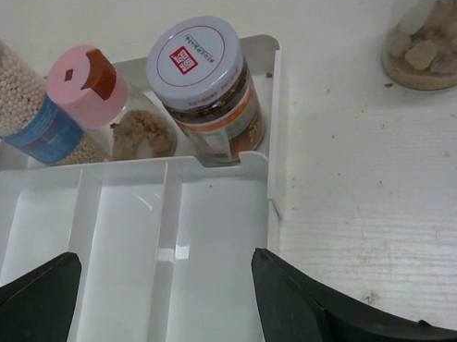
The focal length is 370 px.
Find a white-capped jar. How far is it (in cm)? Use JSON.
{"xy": [199, 75], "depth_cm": 21.5}
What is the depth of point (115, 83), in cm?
24.4
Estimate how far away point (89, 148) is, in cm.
32.7
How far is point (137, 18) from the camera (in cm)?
39.7
